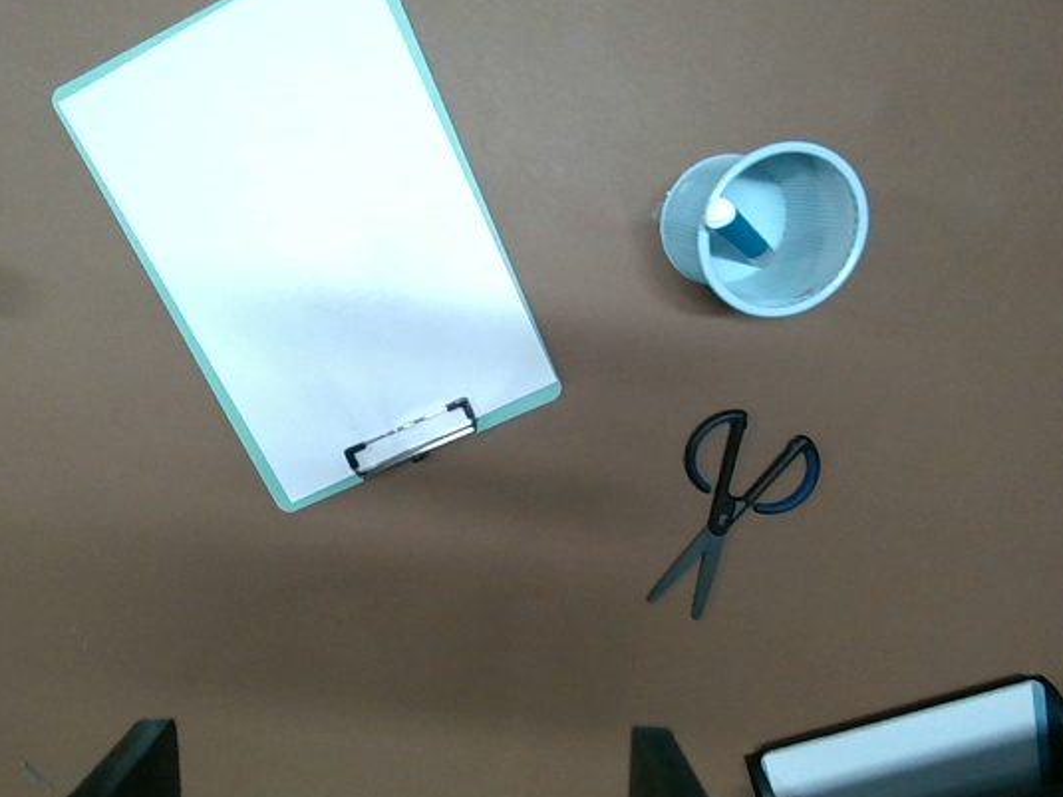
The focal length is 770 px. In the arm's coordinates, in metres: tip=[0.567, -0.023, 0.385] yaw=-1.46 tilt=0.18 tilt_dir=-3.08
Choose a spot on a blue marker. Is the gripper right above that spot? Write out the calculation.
Blue marker: pixel (724, 217)
Going straight down, the gripper lands at: (445, 387)
Gap right in the image ≈ 0.143 m
Gap up in the image ≈ 0.109 m
Image right, in the arm's axes = (cos(yaw), sin(yaw)) = (cos(-1.46), sin(-1.46)) = (0.111, -0.994)
Image up, in the arm's axes = (-sin(yaw), cos(yaw)) = (0.994, 0.111)
Move = gap right × image right + gap up × image up = 0.143 × (0.111, -0.994) + 0.109 × (0.994, 0.111) = (0.124, -0.130) m
Goal = tip + move = (0.567, -0.023) + (0.124, -0.130) = (0.691, -0.153) m
Distance to move = √(0.124² + (-0.130)²) = 0.180 m
Lined up (within 0.02 m)? 0.180 ≥ 0.02, so no
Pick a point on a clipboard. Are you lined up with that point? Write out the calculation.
Clipboard: pixel (269, 148)
Going straight down, the gripper lands at: (445, 387)
Gap right in the image ≈ -0.110 m
Gap up in the image ≈ 0.155 m
Image right, in the arm's axes = (cos(yaw), sin(yaw)) = (cos(-1.46), sin(-1.46)) = (0.111, -0.994)
Image up, in the arm's axes = (-sin(yaw), cos(yaw)) = (0.994, 0.111)
Move = gap right × image right + gap up × image up = -0.110 × (0.111, -0.994) + 0.155 × (0.994, 0.111) = (0.142, 0.127) m
Goal = tip + move = (0.567, -0.023) + (0.142, 0.127) = (0.709, 0.104) m
Distance to move = √(0.142² + 0.127²) = 0.191 m
Lined up (within 0.02 m)? 0.191 ≥ 0.02, so no
